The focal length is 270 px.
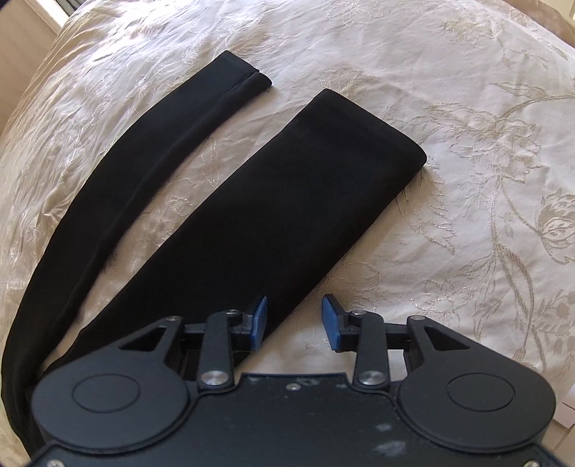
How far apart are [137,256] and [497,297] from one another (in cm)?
27.1

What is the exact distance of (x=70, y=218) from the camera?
244mm

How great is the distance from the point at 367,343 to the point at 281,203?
0.119 m

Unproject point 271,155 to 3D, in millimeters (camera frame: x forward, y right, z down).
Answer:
(186, -18, -58)

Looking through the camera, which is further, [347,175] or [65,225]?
[65,225]

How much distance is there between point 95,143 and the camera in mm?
276

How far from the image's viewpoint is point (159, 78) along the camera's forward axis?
27.1 cm

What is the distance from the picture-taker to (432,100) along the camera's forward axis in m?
0.172

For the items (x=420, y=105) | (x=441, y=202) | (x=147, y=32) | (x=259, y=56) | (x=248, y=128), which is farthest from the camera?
(x=147, y=32)

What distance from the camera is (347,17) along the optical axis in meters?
0.225

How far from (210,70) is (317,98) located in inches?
5.76

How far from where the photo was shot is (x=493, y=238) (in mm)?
128

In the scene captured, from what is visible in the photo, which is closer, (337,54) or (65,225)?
(337,54)

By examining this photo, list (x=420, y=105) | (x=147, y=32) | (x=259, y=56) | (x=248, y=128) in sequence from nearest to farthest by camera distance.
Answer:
(x=420, y=105)
(x=248, y=128)
(x=259, y=56)
(x=147, y=32)

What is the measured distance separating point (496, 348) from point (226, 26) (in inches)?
17.52

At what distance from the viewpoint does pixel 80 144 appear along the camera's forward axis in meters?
0.291

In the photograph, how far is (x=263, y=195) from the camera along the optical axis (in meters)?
0.180

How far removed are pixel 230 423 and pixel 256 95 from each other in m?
0.244

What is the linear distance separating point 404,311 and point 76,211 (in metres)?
0.351

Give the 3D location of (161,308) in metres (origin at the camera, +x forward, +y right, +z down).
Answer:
(0.182, -0.103, 0.056)

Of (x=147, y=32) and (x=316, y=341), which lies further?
(x=147, y=32)

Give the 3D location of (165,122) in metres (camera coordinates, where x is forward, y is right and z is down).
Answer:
(0.232, -0.132, -0.115)

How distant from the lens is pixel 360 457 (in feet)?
0.111
